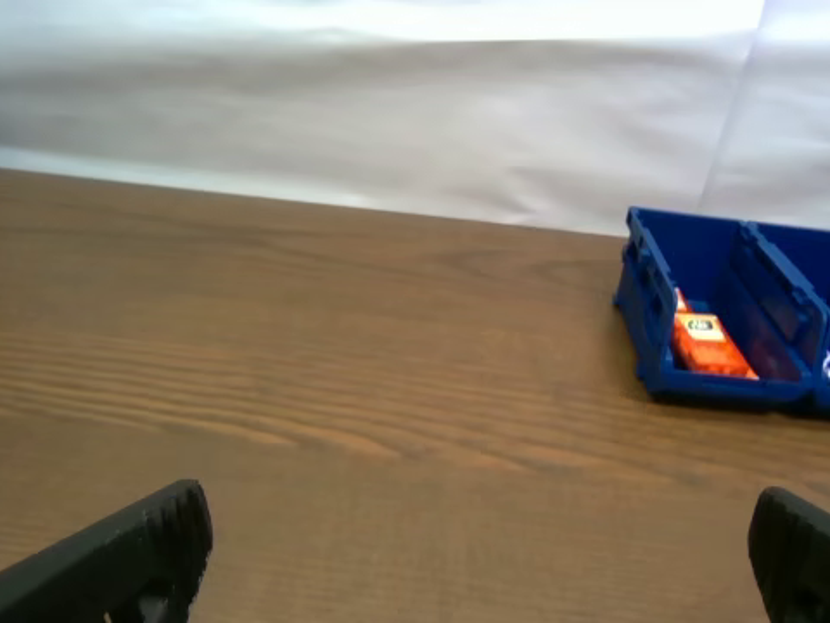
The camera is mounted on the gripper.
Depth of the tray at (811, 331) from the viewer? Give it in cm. 35 cm, roughly.
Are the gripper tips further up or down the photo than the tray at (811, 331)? In the photo, the gripper tips appear further down.
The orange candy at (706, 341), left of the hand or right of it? I'm going with right.
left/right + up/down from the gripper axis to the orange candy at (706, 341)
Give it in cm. It's 15 cm to the right and 12 cm down.
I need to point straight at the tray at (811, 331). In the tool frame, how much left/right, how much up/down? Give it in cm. The in-plane displacement from the gripper axis to the tray at (811, 331) amounts to 20 cm to the right and 9 cm down.
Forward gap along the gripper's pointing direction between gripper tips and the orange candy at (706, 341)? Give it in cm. Still 28 cm.
